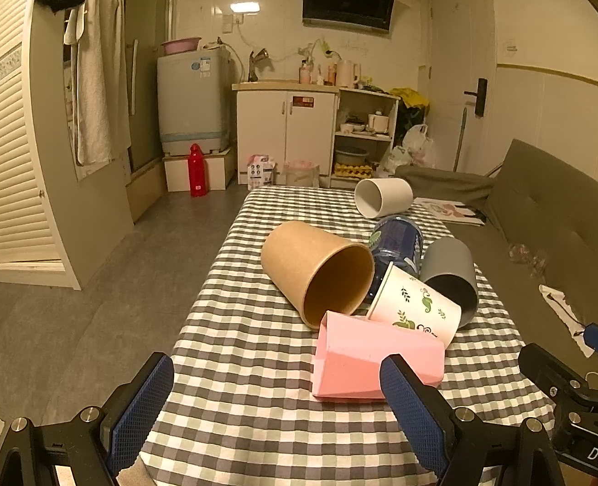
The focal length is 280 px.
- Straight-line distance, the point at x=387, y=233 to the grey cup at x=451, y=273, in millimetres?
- approx. 90 millimetres
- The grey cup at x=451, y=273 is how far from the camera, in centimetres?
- approx. 24.6 centimetres
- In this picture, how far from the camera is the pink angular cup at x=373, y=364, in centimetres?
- approx. 16.9 centimetres
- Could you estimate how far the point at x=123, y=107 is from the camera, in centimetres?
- approx. 118.7 centimetres
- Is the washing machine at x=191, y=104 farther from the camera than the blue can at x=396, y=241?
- yep
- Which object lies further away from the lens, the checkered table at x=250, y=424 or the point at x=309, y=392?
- the point at x=309, y=392
